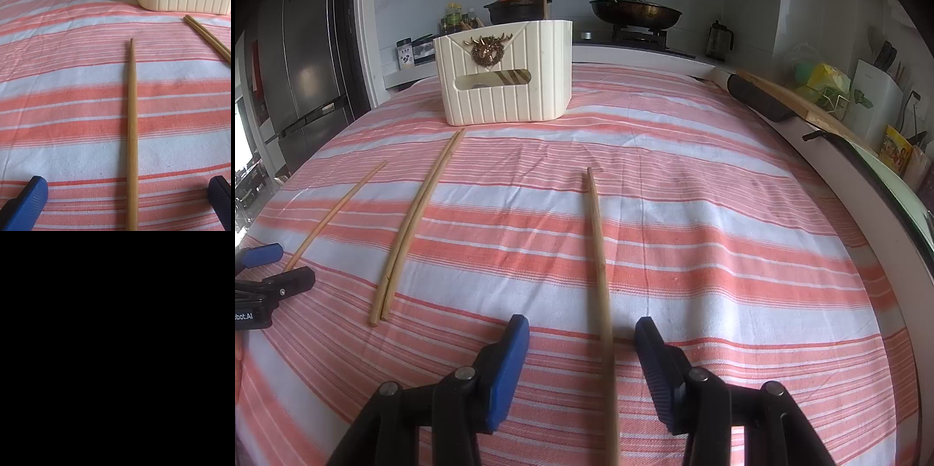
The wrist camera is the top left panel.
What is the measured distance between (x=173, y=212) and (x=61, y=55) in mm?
176

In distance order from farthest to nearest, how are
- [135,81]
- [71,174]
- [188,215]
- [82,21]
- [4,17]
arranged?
1. [4,17]
2. [82,21]
3. [135,81]
4. [71,174]
5. [188,215]

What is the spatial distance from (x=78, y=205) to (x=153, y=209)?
0.139 ft

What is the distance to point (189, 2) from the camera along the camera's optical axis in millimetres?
240

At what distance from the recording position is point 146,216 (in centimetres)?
9.7

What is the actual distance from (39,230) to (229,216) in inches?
4.01

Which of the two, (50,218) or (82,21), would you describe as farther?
(82,21)

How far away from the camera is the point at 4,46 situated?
226mm

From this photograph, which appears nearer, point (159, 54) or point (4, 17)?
point (159, 54)

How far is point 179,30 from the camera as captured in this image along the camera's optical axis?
8.39 inches

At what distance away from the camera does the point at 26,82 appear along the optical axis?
0.17m

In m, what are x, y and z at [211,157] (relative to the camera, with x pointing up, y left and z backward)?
(-0.027, -0.062, -0.115)

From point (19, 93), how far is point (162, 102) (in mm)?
126

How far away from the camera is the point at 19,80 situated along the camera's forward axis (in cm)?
17.6

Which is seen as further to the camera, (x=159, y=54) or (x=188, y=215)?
(x=159, y=54)

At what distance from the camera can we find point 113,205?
0.10 metres

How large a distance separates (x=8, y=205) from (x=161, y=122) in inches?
4.31

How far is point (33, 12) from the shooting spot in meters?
0.29

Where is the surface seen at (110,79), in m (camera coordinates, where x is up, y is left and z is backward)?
(0.030, 0.004, -0.164)

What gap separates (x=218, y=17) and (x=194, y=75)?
17.0 centimetres

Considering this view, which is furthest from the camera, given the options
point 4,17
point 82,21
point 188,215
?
point 4,17

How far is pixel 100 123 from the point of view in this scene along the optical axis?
0.451ft

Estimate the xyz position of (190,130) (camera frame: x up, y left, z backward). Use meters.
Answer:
(-0.010, -0.052, -0.129)
